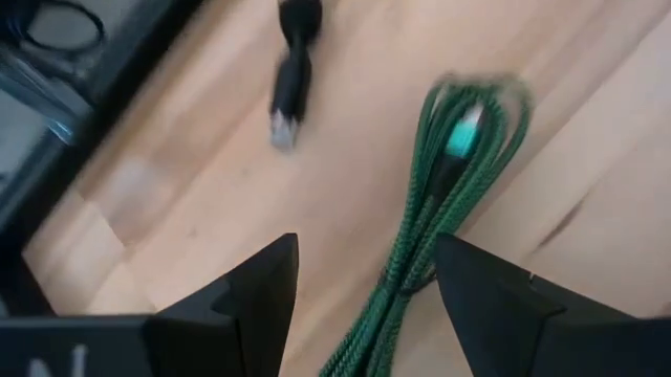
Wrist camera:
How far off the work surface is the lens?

~139mm

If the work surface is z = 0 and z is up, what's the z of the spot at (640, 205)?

~0mm

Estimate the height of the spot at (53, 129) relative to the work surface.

~23mm

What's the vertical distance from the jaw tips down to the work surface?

~30mm

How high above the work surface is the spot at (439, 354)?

~0mm

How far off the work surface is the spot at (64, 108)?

~25mm

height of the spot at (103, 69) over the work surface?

~15mm

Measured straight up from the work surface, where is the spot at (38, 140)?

~21mm

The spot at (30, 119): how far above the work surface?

~25mm

